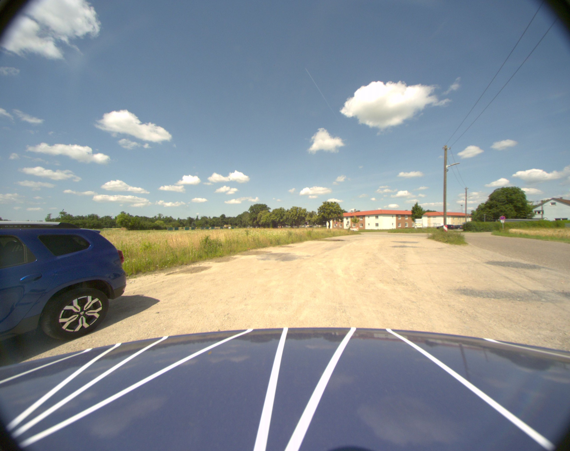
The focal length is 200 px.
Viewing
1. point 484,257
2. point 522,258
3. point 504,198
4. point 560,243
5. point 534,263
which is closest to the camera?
point 534,263

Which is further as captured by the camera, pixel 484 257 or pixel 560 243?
pixel 560 243

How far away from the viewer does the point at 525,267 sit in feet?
23.2

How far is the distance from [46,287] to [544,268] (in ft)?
41.6

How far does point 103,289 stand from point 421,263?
397 inches

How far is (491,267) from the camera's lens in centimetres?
713

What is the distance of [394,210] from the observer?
7573 centimetres

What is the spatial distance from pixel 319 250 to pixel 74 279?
12323 mm

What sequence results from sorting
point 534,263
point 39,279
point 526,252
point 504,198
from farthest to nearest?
point 504,198 → point 526,252 → point 534,263 → point 39,279

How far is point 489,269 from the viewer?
689 cm

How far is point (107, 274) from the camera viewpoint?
3.28m

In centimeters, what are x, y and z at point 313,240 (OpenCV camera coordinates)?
(314, 149, 2328)

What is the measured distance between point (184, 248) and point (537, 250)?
1819 cm

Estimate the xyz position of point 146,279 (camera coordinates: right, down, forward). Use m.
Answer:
(-4.74, 1.75, 6.77)

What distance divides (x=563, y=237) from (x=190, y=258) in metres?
27.3

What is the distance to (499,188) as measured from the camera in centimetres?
7831

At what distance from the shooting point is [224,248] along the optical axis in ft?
39.7

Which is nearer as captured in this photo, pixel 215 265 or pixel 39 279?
pixel 39 279

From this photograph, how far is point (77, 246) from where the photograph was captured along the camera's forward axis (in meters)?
3.07

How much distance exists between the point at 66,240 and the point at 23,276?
655 mm

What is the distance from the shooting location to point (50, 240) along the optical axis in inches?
112

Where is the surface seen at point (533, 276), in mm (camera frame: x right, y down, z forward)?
(7166, 1411, 5806)

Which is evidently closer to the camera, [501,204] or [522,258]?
[522,258]
